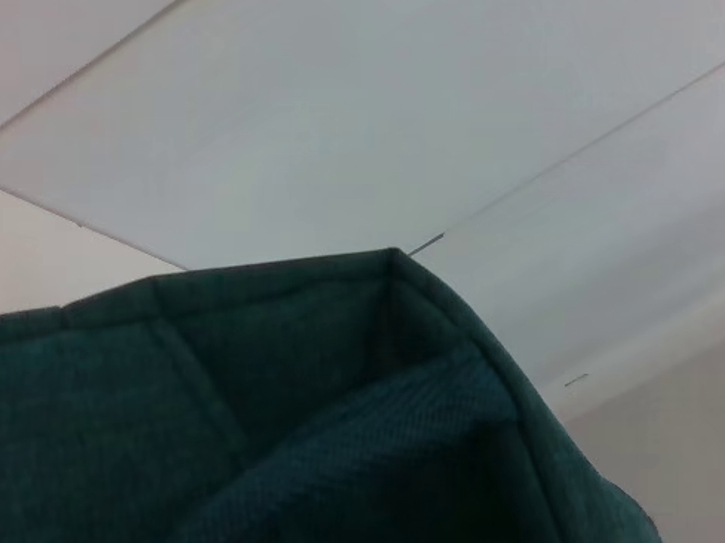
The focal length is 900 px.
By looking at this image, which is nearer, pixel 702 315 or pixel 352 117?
pixel 352 117

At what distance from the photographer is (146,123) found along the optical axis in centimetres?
46.7

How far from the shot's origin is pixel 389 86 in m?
0.524

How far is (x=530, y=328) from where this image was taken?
1.078 meters

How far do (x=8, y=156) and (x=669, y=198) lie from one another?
0.646m

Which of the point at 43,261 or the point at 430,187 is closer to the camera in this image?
the point at 43,261

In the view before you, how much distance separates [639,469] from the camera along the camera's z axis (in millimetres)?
1708

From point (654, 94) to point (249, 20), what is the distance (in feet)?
1.197

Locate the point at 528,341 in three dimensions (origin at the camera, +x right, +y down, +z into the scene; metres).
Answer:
(0.207, 0.088, 1.126)

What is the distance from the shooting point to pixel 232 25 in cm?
42.9

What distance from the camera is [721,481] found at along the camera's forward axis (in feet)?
5.468

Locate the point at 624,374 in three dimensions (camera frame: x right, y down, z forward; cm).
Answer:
(45.4, 17.8, 157.0)

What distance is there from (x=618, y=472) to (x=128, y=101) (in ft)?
4.850

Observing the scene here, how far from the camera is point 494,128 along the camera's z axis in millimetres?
619

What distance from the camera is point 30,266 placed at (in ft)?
1.529

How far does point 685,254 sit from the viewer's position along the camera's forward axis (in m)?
1.080

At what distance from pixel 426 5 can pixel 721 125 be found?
413mm

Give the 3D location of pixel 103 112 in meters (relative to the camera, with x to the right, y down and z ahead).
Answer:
(-0.128, -0.079, 0.447)

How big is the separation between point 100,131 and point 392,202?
0.817 ft

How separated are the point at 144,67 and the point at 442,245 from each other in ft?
1.232

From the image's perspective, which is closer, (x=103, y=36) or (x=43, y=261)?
(x=103, y=36)

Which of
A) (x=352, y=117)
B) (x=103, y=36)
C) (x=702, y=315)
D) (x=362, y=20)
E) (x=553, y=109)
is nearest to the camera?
(x=103, y=36)

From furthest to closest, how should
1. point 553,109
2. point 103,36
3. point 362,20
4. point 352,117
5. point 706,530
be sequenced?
point 706,530 > point 553,109 > point 352,117 > point 362,20 > point 103,36
